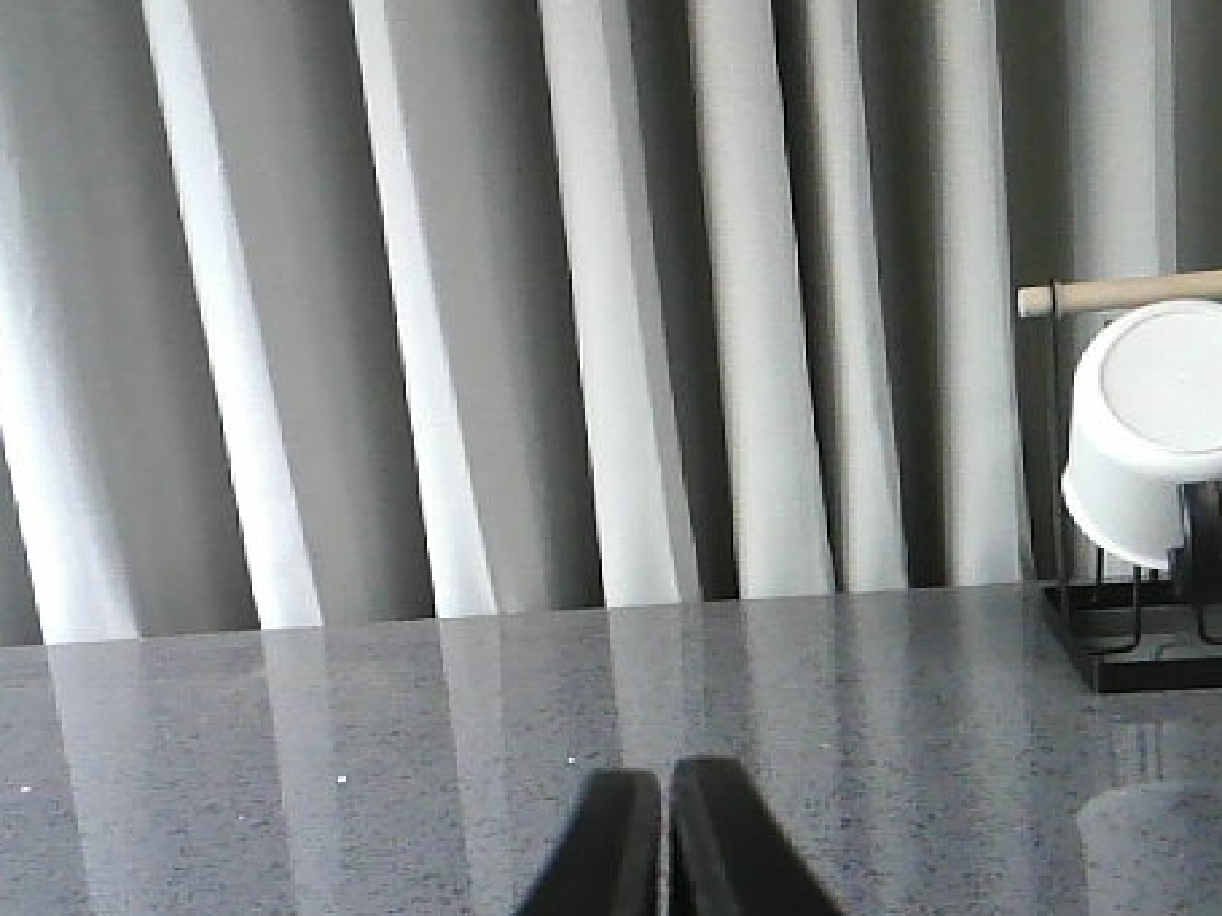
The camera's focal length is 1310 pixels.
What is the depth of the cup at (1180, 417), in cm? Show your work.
Physical span ≈ 11.9 cm
Opposite edges: (1146, 567), (1207, 303)
Span in the image = sqrt((1207 - 1146)^2 + (567 - 303)^2) = 271 px
Distance from the camera = focal length * physical span / span in the image = 1310 * 11.9 / 271 = 57.5 cm
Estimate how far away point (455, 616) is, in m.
0.836
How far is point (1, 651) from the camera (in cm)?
84.8
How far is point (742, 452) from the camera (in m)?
0.801
